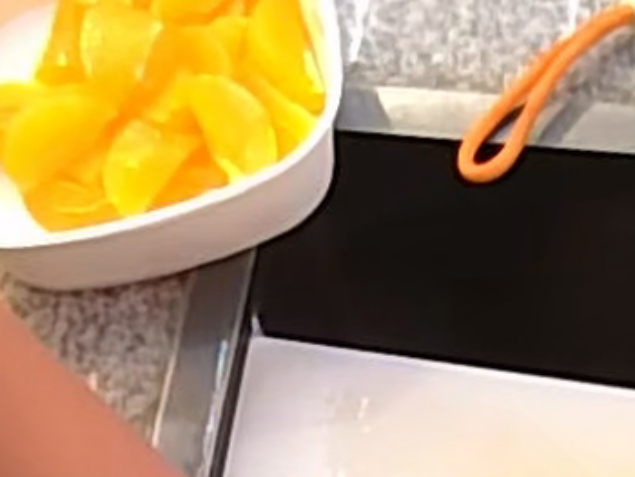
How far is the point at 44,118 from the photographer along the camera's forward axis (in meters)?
0.510

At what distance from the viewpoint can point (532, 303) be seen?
60.1cm

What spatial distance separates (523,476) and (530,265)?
0.417 ft

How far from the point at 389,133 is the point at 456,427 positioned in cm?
12.3

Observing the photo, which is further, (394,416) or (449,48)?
(449,48)

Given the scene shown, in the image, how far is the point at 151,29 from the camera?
51.5 cm

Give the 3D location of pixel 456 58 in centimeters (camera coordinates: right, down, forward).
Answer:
(5.8, -7.5, 55.0)

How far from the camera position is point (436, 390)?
1.645ft

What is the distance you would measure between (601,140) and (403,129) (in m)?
0.080

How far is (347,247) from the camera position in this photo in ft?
1.927

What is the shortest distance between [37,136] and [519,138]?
0.187 metres

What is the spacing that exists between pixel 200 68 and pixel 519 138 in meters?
0.128

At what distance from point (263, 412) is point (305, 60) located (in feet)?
0.458

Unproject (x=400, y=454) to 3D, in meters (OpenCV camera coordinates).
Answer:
(0.031, 0.081, 0.494)

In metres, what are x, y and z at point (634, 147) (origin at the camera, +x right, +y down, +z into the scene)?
(0.127, -0.036, 0.520)

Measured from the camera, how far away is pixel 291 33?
1.737 feet

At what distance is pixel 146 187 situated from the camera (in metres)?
0.495

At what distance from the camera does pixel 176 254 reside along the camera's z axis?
50.0cm

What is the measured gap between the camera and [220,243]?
0.501m

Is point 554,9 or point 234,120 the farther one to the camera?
point 554,9
